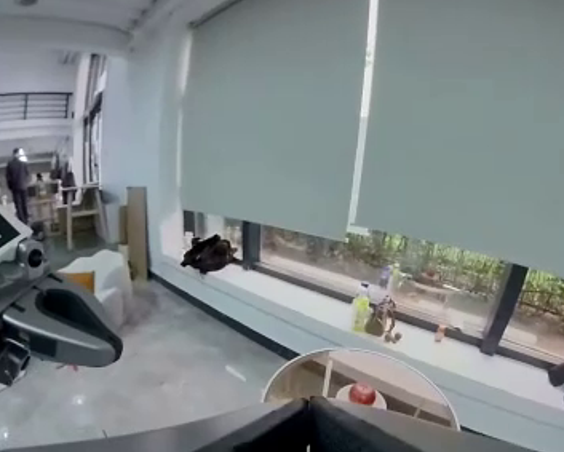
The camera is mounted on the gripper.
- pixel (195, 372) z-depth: 1.31 m.
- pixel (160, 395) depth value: 1.11 m.
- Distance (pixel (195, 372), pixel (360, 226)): 1.35 m.
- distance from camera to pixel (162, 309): 2.08 m.
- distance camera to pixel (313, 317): 1.30 m.
